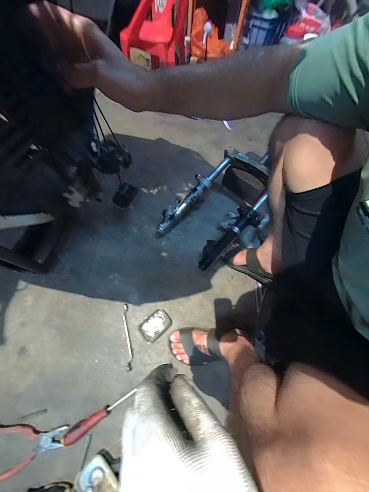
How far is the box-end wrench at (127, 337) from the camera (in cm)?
53.5
